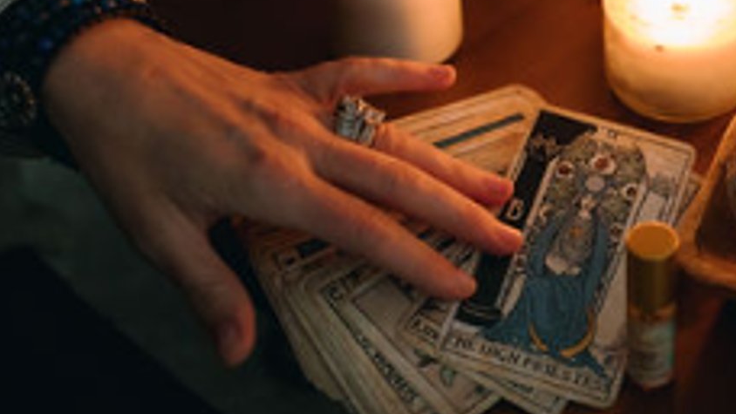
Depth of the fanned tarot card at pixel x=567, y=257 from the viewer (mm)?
798 mm
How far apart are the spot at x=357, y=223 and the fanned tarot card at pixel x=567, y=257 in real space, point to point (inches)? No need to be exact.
3 in
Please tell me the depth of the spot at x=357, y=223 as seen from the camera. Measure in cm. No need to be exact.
77 cm
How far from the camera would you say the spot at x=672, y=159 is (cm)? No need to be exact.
83 cm
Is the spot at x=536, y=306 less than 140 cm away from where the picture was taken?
Yes
